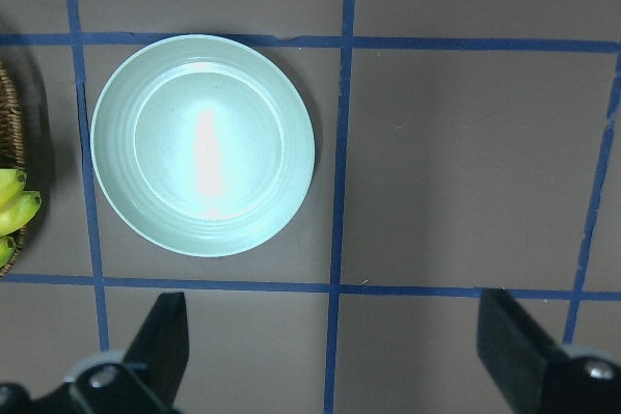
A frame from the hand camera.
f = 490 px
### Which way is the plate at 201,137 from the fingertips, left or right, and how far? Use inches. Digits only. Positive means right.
-4.1

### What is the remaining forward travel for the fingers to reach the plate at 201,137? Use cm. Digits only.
29.1

